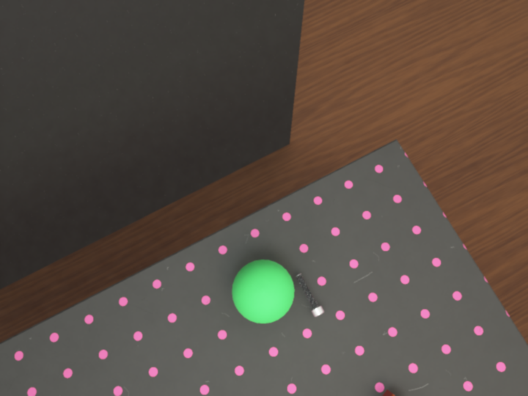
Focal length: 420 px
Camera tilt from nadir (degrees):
14
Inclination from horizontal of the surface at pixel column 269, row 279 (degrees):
24
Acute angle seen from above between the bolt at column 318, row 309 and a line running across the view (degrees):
62
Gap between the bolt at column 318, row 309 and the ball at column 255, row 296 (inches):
0.6
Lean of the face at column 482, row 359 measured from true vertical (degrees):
90
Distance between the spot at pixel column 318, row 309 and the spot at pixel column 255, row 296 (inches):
3.4
